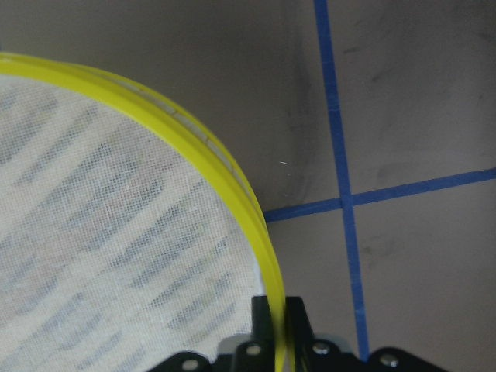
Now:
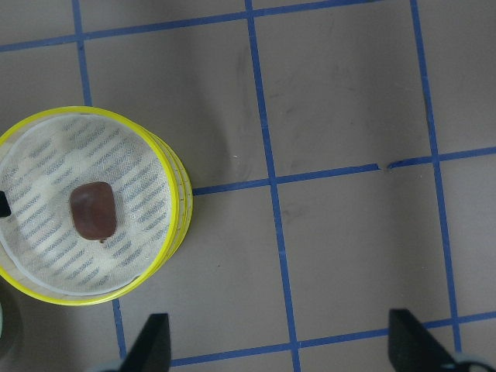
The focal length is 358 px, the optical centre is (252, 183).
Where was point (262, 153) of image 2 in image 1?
[329, 154]
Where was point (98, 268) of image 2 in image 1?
out of view
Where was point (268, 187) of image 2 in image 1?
[339, 211]
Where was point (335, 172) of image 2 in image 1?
[449, 181]
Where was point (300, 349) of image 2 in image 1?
out of view
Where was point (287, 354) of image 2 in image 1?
out of view
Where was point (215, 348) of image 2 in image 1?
out of view
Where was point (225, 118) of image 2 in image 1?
[264, 96]
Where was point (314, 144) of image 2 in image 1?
[416, 136]
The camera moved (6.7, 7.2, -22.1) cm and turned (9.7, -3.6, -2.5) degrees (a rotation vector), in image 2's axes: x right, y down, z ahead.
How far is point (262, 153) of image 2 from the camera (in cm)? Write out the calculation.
Match in image 1: (329, 154)
Lens distortion: small
With the camera's turn undone = (329, 154) rotated by (-9.7, 3.6, 2.5) degrees = (353, 219)
Parallax in x = 353 - 262 = 91 px
Pixels from centre = 353 - 252 = 101 px
Depth = (focal length * move right - pixels from centre * move ahead) / parallax = (358 * 6.7 - 101 * (-22.1)) / 91 = (2398.6 - (-2232.1)) / 91 = 4630.7 / 91 = 50.9 cm
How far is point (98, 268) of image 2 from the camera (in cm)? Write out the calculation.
Match in image 1: out of view, so can't triangulate
Estimated depth: about 42.1 cm
